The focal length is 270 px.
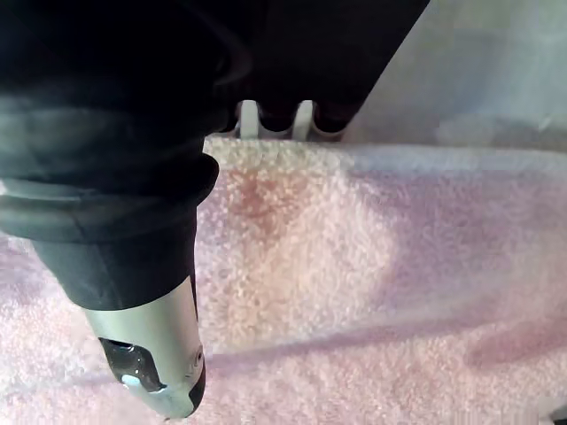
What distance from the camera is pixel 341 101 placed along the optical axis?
115 mm

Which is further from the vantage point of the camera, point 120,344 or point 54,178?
point 120,344

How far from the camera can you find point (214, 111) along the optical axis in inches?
2.35

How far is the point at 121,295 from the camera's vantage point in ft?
0.213

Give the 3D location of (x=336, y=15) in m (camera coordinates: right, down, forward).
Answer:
(0.020, -0.071, 0.090)

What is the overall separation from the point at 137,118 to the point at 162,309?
48mm

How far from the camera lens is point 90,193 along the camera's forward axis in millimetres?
53

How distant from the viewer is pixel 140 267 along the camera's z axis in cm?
6.3

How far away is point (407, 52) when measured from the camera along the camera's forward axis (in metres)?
0.141

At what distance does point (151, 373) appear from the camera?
8.3 centimetres

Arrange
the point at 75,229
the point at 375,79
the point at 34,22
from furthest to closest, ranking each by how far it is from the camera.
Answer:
the point at 375,79 > the point at 75,229 > the point at 34,22

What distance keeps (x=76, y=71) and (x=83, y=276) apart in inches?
1.78

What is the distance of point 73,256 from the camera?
61 mm

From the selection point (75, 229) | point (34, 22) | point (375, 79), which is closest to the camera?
point (34, 22)

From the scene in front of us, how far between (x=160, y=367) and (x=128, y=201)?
0.056m

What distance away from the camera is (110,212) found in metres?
0.056

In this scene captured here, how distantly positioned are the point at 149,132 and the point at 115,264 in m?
0.033

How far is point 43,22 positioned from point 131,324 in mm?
65

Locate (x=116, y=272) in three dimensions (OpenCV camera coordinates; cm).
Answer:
(-3.8, 1.2, 6.3)

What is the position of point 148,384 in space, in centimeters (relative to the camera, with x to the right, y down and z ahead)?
(-4.1, 5.2, 8.6)

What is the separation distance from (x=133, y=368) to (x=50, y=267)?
0.039m

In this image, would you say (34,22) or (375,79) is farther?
(375,79)

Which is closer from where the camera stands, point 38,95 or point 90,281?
point 38,95
